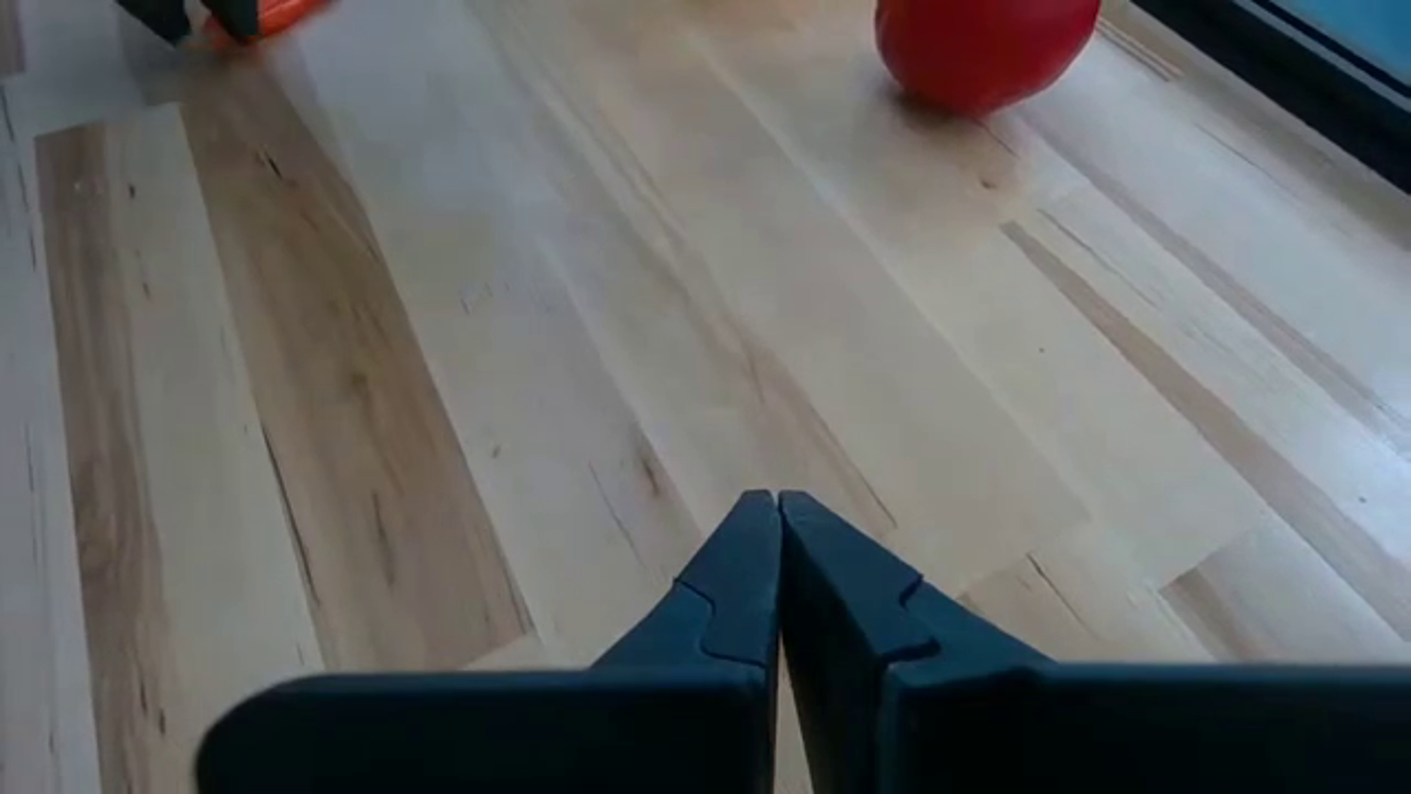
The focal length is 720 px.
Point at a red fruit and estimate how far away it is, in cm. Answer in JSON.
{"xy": [977, 54], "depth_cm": 22.5}
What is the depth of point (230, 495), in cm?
17.5
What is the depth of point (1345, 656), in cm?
16.5
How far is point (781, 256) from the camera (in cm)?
22.2
